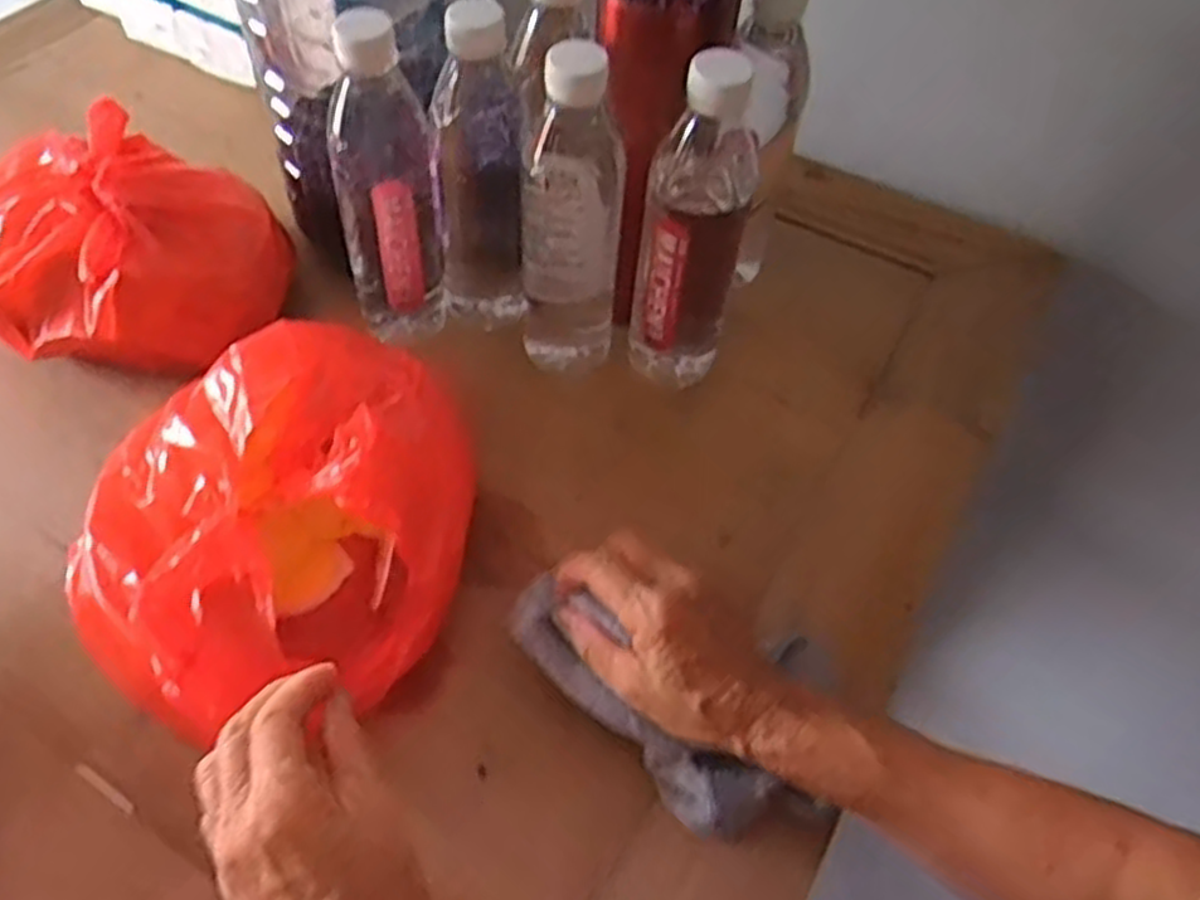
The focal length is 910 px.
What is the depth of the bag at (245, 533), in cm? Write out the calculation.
Opposite edges: (218, 355), (218, 733)
Physical span ≈ 20.3 cm
Span in the image = 733 − 355 = 378 px
Depth = focal length × physical span / span in the image = 910 × 20.3 / 378 = 48.9 cm
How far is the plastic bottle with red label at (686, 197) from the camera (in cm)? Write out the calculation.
Opposite edges: (737, 48), (653, 381)
Physical span ≈ 20.4 cm
Span in the image = √((737 − 653)² + (381 − 48)²) = 343 px
Depth = focal length × physical span / span in the image = 910 × 20.4 / 343 = 54.1 cm
